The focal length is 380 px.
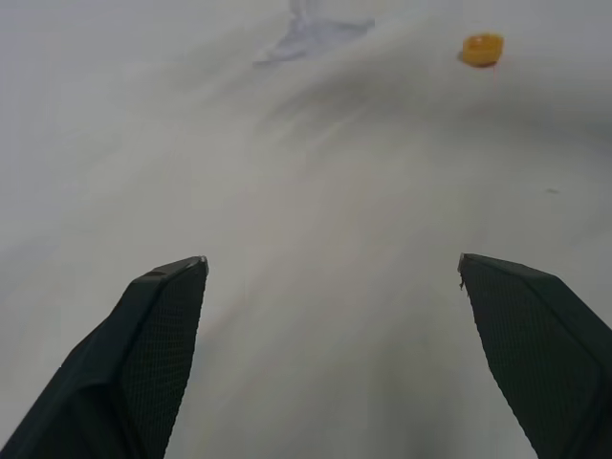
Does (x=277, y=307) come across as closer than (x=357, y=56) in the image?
Yes

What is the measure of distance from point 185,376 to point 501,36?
1.193 feet

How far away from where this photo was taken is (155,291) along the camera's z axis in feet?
0.24

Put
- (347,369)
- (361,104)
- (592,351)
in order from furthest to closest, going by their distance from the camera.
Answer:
(361,104)
(347,369)
(592,351)

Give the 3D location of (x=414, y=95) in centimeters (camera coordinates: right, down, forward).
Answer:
(7.9, -10.0, 27.0)

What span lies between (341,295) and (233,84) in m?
0.21

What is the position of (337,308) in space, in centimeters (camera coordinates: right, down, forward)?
(1.3, 3.2, 15.8)

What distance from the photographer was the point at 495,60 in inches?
11.34

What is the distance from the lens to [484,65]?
289 mm

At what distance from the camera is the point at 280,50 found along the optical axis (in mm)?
329

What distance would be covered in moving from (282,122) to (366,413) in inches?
7.72

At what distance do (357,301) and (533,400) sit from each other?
0.09m

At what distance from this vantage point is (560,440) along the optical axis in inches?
2.58

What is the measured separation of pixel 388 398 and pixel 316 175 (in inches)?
5.34

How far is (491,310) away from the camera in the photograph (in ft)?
0.29

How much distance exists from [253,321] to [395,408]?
66mm

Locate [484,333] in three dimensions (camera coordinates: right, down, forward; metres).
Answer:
(0.044, 0.025, 0.092)

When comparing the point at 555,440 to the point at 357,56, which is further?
the point at 357,56

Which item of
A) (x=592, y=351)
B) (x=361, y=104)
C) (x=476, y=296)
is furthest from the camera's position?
(x=361, y=104)

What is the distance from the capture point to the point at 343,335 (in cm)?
14.6

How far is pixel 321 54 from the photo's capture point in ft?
1.04

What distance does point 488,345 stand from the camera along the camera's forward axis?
0.295ft

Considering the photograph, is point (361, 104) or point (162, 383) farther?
point (361, 104)
